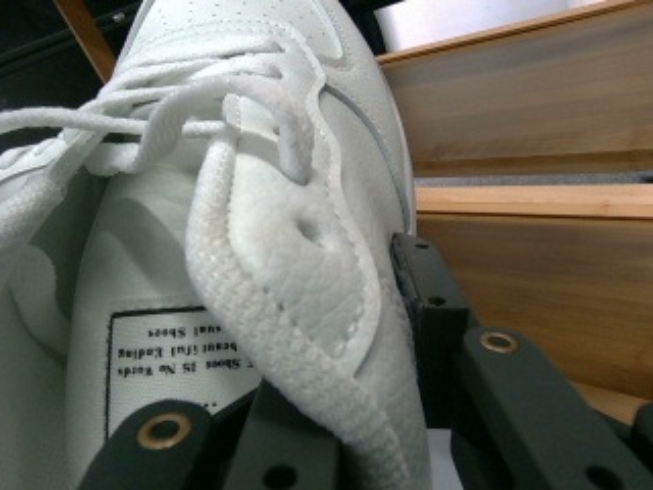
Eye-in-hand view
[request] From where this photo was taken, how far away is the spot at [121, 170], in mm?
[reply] About 102 mm.
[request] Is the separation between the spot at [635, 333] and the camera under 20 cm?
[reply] no
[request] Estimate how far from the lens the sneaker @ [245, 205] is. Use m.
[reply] The sneaker @ [245, 205] sits about 0.074 m away.
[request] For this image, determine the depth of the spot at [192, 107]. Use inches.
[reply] I'd estimate 3.6 in.
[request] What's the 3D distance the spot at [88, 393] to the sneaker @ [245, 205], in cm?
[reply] Best guess: 5.6 cm.
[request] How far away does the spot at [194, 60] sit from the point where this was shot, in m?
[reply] 0.121 m, roughly.
